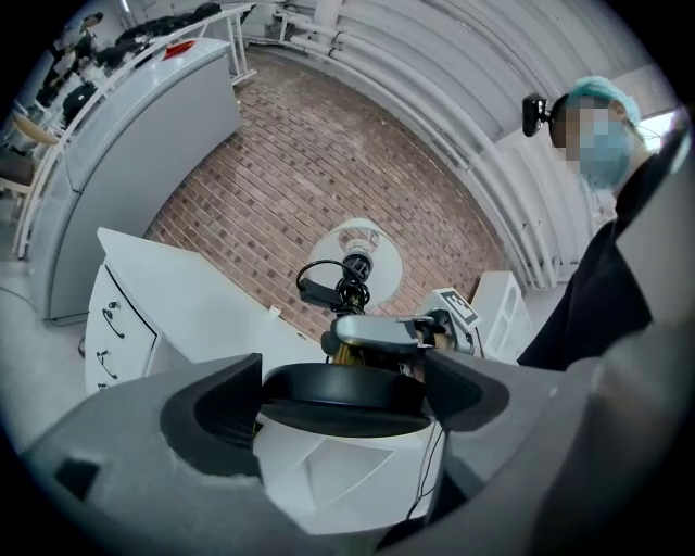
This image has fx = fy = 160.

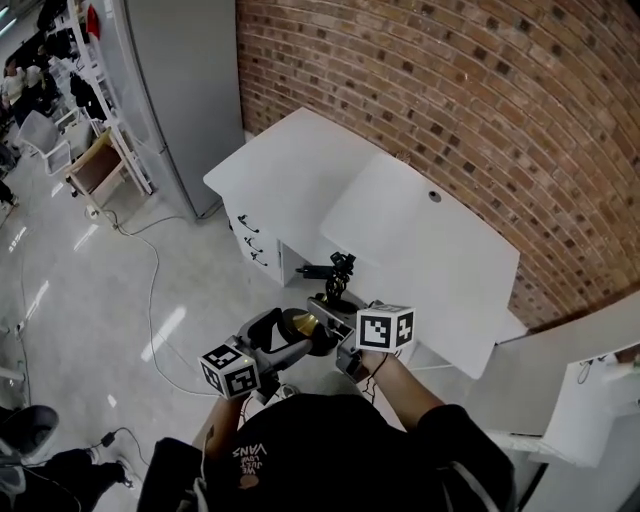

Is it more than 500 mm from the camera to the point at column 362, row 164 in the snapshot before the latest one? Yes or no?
Yes.
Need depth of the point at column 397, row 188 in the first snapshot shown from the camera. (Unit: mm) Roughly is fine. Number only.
1054
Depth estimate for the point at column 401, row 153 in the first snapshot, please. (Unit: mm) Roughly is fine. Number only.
1076
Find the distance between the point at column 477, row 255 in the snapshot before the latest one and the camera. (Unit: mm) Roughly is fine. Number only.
1278
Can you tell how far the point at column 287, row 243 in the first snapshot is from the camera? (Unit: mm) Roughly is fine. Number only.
862
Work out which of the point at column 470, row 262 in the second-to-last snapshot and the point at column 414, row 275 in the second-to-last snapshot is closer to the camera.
point at column 414, row 275 in the second-to-last snapshot
